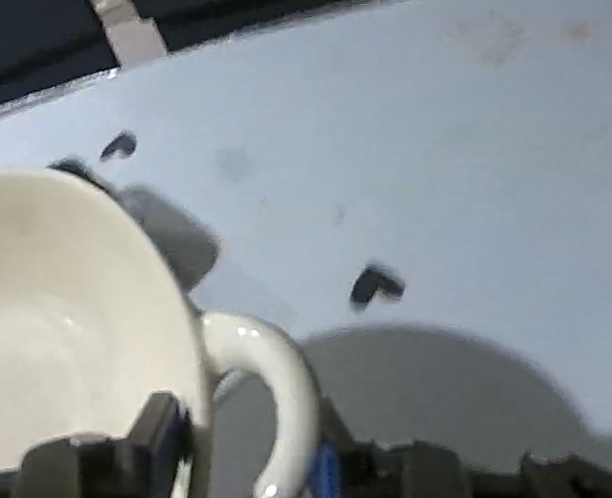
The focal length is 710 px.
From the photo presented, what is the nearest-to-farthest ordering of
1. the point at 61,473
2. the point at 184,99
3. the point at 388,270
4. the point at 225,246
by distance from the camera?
the point at 61,473 < the point at 388,270 < the point at 225,246 < the point at 184,99

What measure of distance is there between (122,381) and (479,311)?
20.2cm

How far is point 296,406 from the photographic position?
13.0cm

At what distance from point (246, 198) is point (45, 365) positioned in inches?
9.32

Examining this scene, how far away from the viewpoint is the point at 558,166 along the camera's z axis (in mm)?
372

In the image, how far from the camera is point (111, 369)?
0.599ft

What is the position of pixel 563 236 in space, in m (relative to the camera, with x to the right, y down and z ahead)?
(0.131, -0.007, 0.344)

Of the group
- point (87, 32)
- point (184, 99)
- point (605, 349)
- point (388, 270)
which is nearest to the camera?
point (605, 349)

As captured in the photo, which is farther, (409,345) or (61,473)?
(409,345)

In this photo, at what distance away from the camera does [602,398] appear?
0.948ft

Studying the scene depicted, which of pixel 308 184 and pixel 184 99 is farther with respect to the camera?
pixel 184 99

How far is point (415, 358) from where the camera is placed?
0.327m

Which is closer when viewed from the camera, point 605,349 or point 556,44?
point 605,349

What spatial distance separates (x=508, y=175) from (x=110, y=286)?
0.260m

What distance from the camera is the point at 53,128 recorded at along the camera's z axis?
51.8cm

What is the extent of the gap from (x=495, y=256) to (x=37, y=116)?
378 mm

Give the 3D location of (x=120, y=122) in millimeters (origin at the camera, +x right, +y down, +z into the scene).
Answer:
(-134, -92, 496)

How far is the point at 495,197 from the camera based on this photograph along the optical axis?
370 millimetres

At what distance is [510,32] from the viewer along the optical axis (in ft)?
1.475

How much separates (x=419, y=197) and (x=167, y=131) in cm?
18.9

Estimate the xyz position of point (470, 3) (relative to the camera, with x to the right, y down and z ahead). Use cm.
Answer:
(12.0, -17.5, 47.9)

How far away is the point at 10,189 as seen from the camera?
0.605ft

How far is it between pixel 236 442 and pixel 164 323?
162 millimetres
